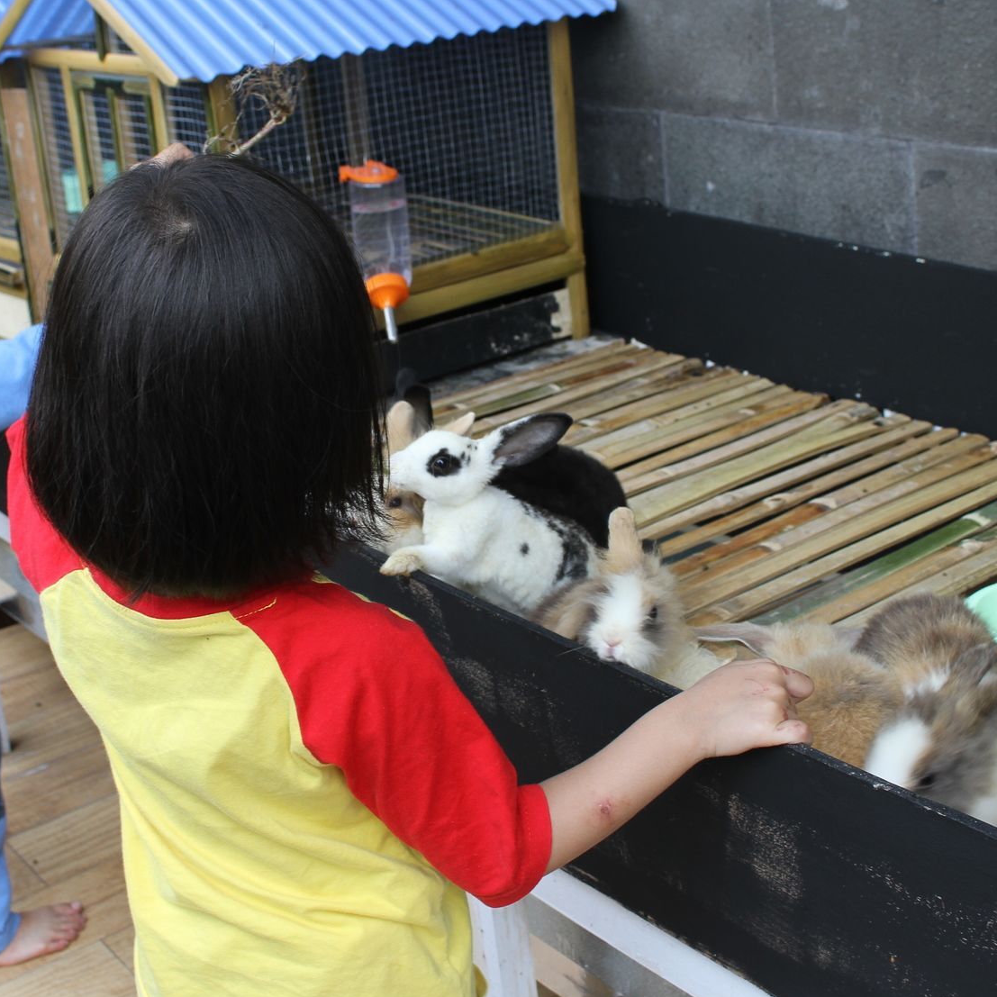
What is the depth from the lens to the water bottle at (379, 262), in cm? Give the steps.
Opposite edges: (358, 164), (396, 342)
Actual span parallel to the image plane: about 34.5 cm
Span in the image = sqrt((396 - 358)^2 + (342 - 164)^2) = 182 px
Focal length: about 1520 px
Distance from the camera = focal length * actual span / span in the image = 1520 * 34.5 / 182 = 288.1 cm
